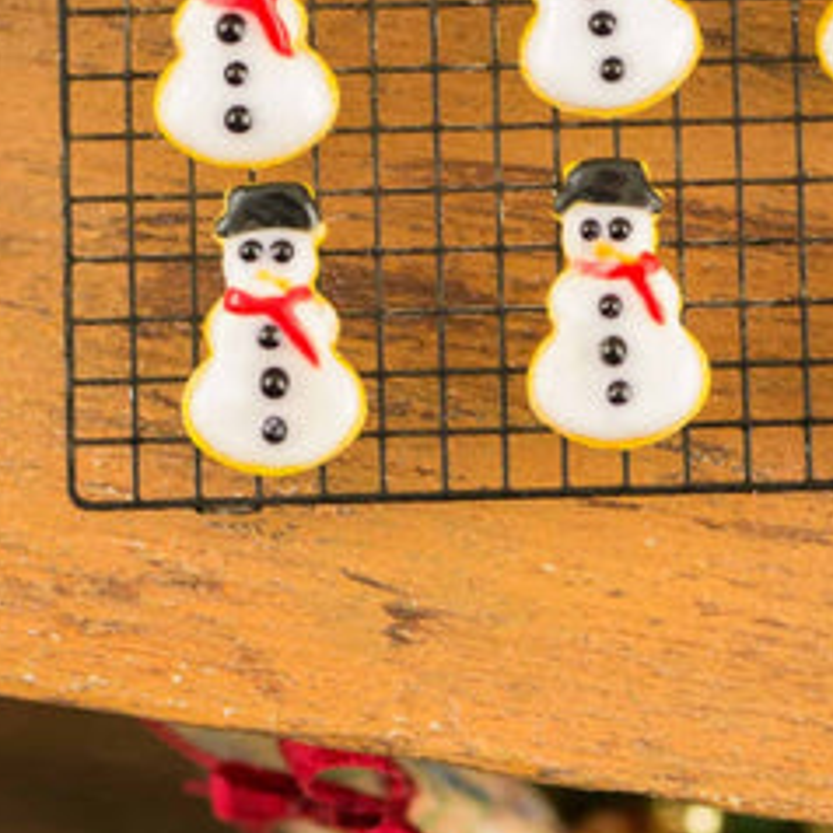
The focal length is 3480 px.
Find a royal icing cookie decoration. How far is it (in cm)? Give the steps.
Position in the image: (614, 320)
Opposite edges: (603, 159), (624, 446)
Size in the image = √((624 − 603)² + (446 − 159)²) = 288 px
Real size ≈ 1.0 cm
Distance = focal length × real size ÷ size in the image = 3480 × 1.0 ÷ 288 = 12.1 cm
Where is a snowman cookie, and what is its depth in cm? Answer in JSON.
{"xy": [243, 40], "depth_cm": 12.3}
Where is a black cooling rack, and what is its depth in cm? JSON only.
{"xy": [502, 159], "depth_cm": 12.9}
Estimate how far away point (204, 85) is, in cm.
12.3
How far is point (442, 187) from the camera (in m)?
0.129
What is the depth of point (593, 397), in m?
0.124
